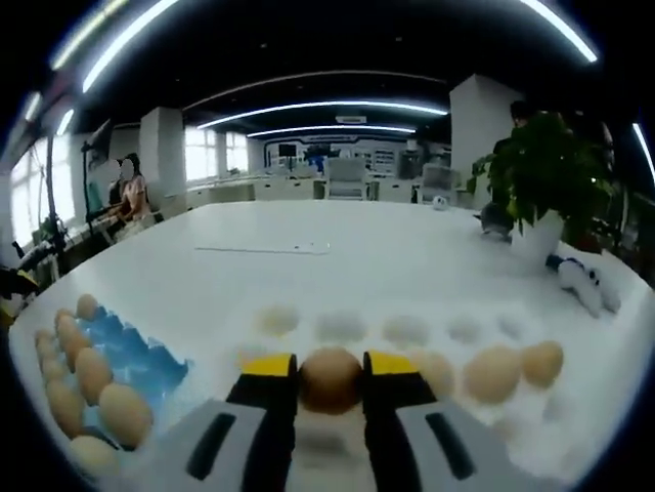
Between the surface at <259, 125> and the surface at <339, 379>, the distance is 22.3 feet.
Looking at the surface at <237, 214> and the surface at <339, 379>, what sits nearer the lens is the surface at <339, 379>.
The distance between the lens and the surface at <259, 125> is 17.4 feet.
